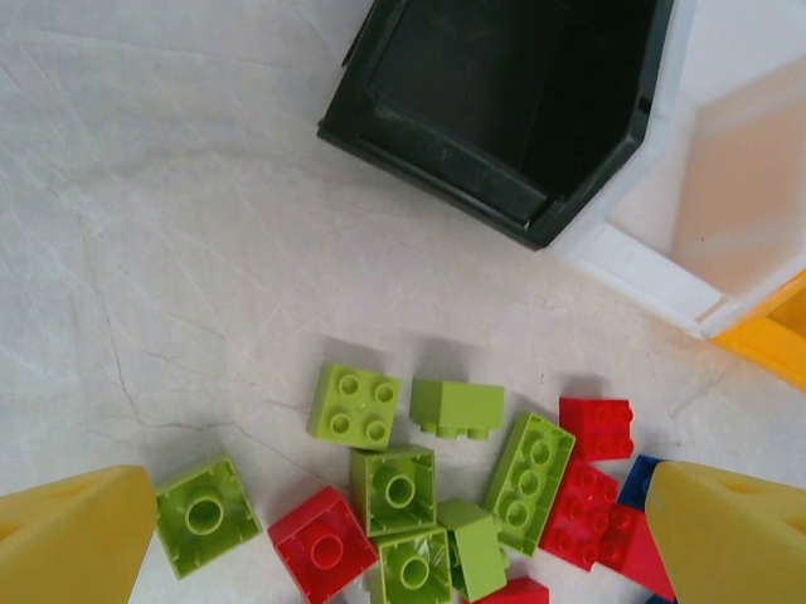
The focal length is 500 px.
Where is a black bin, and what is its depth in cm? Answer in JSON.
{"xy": [504, 101], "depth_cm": 27.5}
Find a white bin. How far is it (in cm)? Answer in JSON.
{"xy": [724, 189], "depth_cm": 30.6}
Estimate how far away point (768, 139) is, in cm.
29.1
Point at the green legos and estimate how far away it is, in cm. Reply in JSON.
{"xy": [401, 488], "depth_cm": 21.1}
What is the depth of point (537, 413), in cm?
26.4
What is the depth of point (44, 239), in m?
0.186
